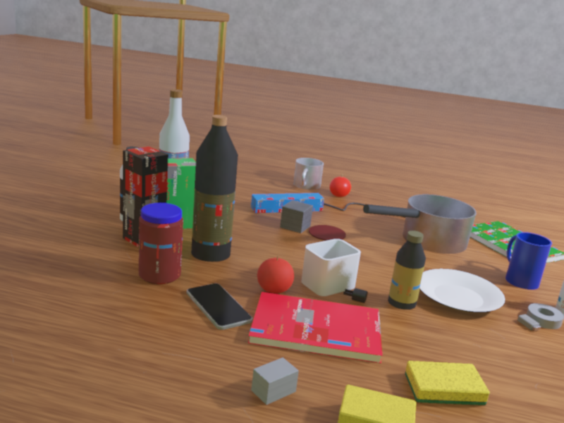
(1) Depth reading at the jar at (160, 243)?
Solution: Around 44.0 inches
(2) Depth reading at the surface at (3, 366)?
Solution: Around 34.5 inches
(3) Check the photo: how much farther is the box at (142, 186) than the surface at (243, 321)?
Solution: Around 7.6 inches
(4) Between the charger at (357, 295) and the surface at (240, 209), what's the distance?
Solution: Around 20.6 inches
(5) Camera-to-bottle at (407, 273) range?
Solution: Around 44.6 inches
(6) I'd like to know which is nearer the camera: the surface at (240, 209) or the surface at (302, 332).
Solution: The surface at (302, 332)
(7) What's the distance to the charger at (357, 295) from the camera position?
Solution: Around 45.8 inches
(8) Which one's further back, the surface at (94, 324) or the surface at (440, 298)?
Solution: The surface at (440, 298)
